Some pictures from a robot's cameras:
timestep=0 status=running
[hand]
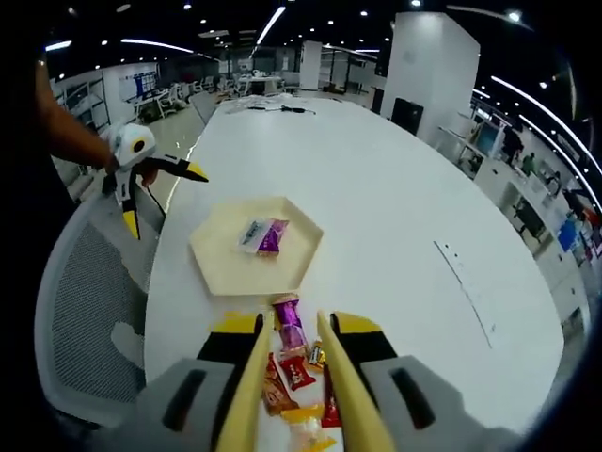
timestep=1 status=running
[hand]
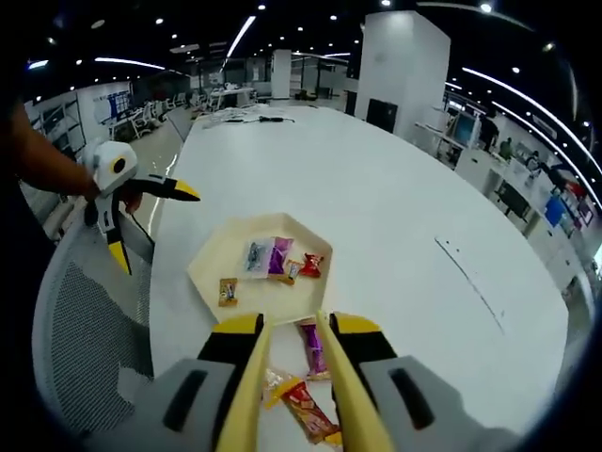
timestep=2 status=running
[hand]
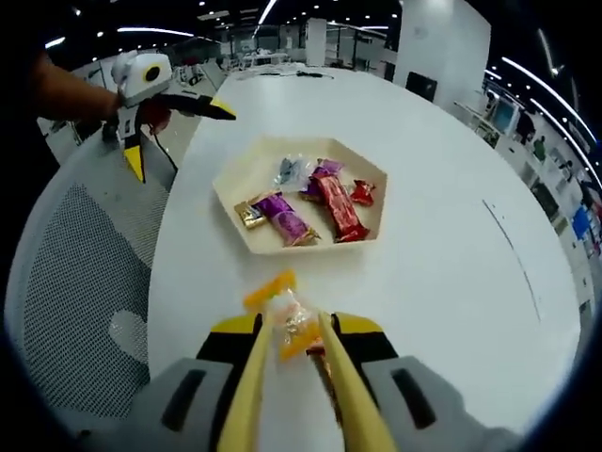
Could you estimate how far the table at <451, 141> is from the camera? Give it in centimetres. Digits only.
44.2
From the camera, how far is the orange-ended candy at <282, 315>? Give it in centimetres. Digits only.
14.0
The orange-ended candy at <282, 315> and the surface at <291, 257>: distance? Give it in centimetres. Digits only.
7.2
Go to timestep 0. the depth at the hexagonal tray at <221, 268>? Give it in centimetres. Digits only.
29.6
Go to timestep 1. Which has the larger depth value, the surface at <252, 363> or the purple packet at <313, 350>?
purple packet at <313, 350>
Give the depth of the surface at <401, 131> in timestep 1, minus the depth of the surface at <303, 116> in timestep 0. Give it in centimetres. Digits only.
131.8
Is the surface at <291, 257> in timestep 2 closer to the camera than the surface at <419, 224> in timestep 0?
Yes
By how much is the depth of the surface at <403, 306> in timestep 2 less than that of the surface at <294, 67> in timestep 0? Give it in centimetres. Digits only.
439.0
